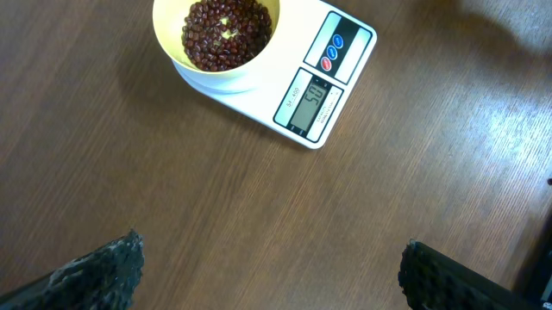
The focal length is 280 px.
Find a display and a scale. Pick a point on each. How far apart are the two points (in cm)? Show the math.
Display: pixel (309, 104), depth ≈ 30.6 cm
Scale: pixel (291, 95), depth ≈ 30.5 cm
Difference in the image plane ≈ 2.1 cm
Depth difference = 30.6 - 30.5 = 0.1 cm
Distance = √(difference in the image plane² + depth difference²) = √(2.1² + 0.1²) = 2.1 cm
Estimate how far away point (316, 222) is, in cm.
31.3
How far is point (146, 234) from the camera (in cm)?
32.5
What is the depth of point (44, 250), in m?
0.33
